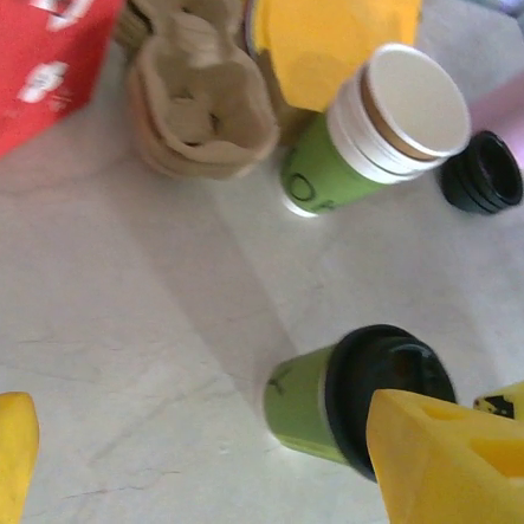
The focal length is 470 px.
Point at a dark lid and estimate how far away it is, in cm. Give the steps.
Position in the image: (379, 357)
Edges: (334, 433), (425, 344)
Size in the image = √((425 − 334)² + (433 − 344)²) = 127 px
True size ≈ 6.9 cm
Distance from the camera = focal length × true size / size in the image = 470 × 6.9 / 127 = 25.5 cm
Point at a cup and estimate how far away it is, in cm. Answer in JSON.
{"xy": [318, 393], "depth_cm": 25.4}
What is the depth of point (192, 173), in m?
0.334
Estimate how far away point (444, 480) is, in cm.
6.6
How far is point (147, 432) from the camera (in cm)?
31.2
